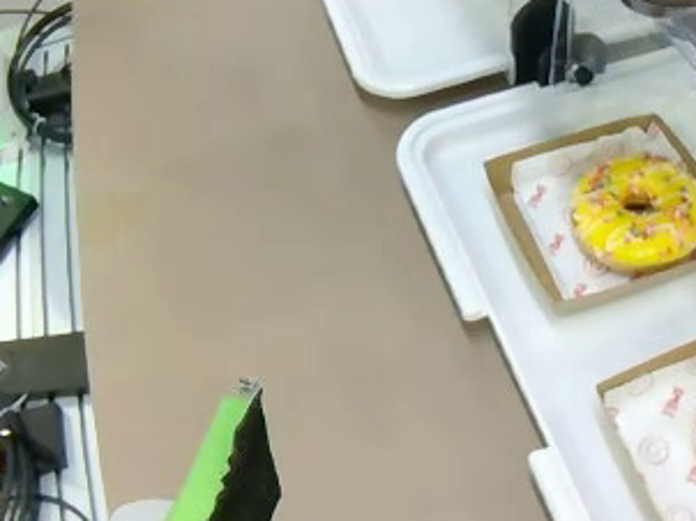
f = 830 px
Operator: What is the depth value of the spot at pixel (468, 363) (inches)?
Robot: Somewhere near 20.8 inches.
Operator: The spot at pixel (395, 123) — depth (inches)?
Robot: 25.9 inches or so.
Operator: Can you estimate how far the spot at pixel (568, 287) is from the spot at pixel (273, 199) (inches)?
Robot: That's roughly 9.1 inches.
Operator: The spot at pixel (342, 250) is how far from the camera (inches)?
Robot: The spot at pixel (342, 250) sits about 23.4 inches away.
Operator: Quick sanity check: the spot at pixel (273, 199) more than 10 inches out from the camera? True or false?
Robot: True.
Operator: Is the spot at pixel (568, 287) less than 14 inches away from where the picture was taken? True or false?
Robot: False.
